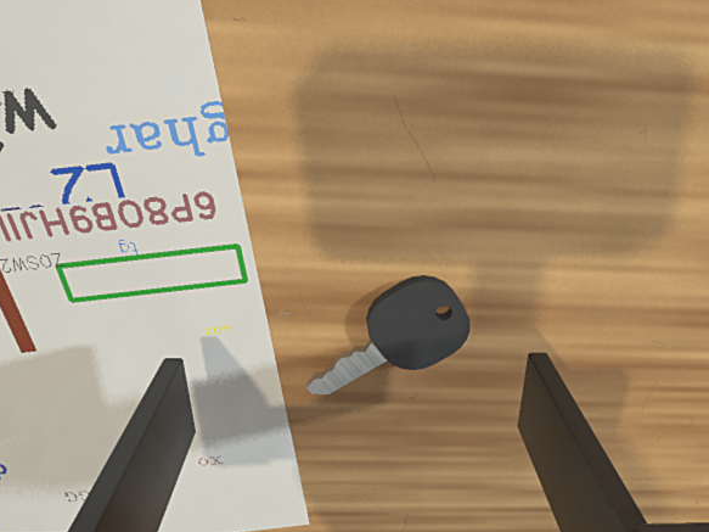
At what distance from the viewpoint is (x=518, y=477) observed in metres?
0.152

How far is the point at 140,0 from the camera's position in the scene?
9.4 cm

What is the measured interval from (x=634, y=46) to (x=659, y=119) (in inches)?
0.65

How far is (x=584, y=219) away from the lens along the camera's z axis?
11.7 centimetres

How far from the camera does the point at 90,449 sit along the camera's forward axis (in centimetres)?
14.0

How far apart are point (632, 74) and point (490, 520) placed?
12.9cm

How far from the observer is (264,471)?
0.146 m

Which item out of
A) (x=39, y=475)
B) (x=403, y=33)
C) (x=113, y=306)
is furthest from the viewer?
(x=39, y=475)

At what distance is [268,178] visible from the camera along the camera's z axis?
110 millimetres

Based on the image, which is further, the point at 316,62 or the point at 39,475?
the point at 39,475

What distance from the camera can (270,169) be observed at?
109 millimetres

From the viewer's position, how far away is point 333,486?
0.150 meters

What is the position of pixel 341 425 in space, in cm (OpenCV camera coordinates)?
(-0.4, 4.3, 14.0)

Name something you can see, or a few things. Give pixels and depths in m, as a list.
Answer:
- key (403, 332): 0.124 m

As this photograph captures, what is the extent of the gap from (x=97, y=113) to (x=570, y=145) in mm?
96

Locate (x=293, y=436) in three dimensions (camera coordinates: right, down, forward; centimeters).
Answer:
(-1.6, 4.6, 14.1)

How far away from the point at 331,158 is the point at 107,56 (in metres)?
0.046

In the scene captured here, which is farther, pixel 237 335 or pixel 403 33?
pixel 237 335
